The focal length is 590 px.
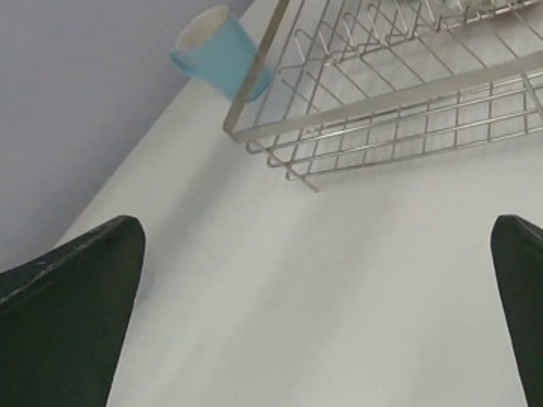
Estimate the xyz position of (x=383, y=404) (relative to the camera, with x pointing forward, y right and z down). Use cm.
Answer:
(41.3, 7.8, 13.7)

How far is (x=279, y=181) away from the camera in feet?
2.086

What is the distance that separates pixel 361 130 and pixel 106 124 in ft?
1.588

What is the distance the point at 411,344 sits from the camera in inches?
16.82

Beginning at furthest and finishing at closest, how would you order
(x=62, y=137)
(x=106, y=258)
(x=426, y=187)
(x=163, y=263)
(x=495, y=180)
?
(x=62, y=137) → (x=163, y=263) → (x=426, y=187) → (x=495, y=180) → (x=106, y=258)

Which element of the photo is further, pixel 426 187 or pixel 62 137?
pixel 62 137

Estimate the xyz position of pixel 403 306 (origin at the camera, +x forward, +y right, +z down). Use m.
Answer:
(0.450, 0.101, 0.078)

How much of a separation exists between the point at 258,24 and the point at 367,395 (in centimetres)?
65.4

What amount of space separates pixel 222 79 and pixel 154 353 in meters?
0.346

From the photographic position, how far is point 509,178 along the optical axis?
0.461 meters

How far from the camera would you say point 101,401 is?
0.429 ft

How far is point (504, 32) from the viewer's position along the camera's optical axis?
1.846 ft

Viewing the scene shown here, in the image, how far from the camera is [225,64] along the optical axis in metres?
0.733

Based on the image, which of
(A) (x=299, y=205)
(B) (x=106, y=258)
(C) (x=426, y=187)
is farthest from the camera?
(A) (x=299, y=205)

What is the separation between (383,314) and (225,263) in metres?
0.201

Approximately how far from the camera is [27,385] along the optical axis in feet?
0.326

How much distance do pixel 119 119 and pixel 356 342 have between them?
2.026 ft

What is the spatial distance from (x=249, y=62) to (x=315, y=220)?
27.8 cm

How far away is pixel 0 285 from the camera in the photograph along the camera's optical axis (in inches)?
4.03

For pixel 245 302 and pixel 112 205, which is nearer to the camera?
pixel 245 302

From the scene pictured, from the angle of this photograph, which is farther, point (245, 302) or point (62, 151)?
point (62, 151)

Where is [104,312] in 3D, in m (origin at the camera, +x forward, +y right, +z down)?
(0.130, -0.034, 0.022)

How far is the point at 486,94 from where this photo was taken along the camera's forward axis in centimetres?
53.3
